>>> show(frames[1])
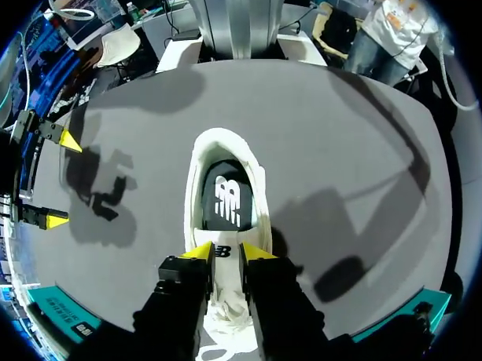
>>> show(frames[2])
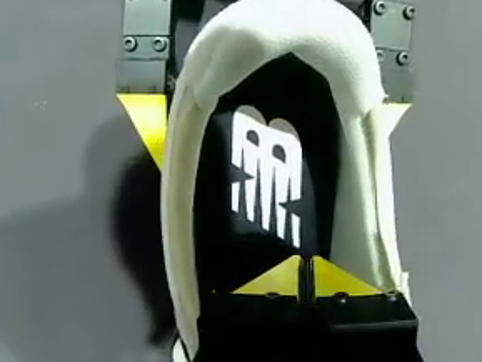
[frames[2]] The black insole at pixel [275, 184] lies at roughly 14 cm from the camera.
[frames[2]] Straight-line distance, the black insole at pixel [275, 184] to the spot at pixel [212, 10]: 11 cm.
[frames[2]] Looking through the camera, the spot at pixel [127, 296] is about 20 cm away.
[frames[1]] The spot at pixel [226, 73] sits 29 cm from the camera.
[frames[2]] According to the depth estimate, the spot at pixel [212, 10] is 18 cm from the camera.
